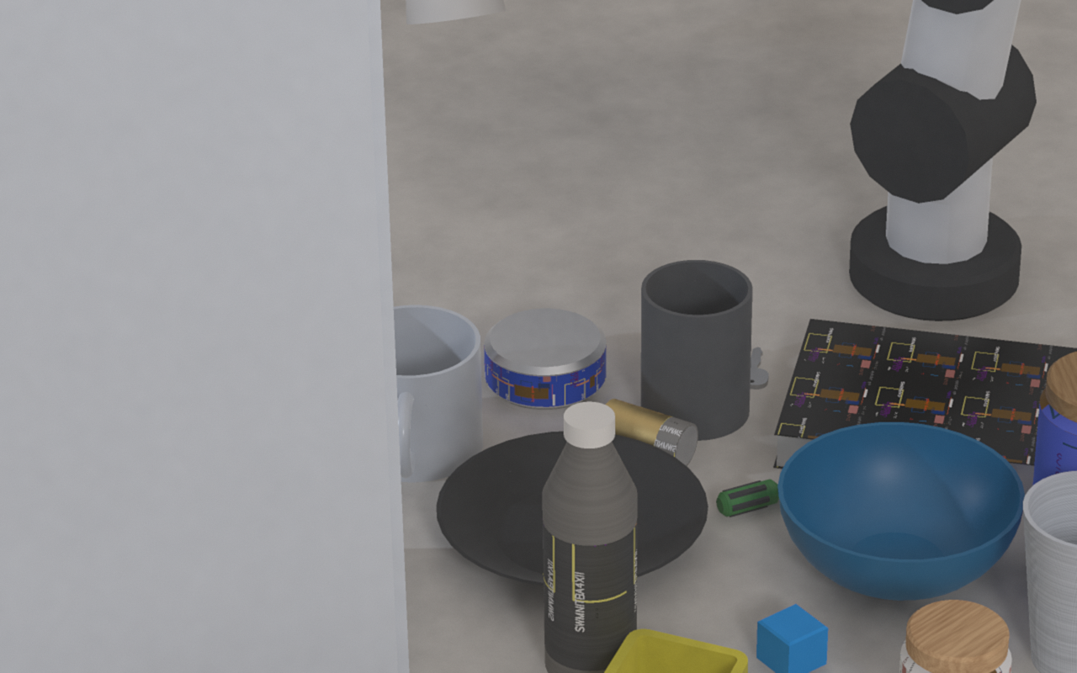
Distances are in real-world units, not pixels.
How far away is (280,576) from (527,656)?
0.182 m

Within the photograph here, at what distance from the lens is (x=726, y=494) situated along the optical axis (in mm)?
2109

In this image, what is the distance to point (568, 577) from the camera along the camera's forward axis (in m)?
1.923

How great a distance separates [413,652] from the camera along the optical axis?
1.999m

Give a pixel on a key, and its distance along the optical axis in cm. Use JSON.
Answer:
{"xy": [756, 373], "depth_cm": 225.8}

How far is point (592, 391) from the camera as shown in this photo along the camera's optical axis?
223.4cm

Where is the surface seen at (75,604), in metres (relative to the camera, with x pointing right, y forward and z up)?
(-0.271, 1.893, -0.157)

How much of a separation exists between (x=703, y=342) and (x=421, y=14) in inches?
17.70

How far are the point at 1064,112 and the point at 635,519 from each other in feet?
2.657

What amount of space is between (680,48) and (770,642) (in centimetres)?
83.9

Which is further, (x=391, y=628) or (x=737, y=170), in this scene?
(x=737, y=170)

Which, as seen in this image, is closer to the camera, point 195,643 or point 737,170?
point 195,643

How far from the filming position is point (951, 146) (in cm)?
224.1

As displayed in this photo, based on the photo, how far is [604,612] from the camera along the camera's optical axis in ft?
6.345

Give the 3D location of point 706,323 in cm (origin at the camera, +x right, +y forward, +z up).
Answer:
(11.1, 214.4, 0.9)

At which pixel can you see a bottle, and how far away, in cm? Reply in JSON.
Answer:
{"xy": [588, 546], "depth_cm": 190.7}

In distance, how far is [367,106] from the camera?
5.710 ft

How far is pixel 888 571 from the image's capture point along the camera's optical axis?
1.979 meters

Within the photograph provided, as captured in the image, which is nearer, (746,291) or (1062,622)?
(1062,622)
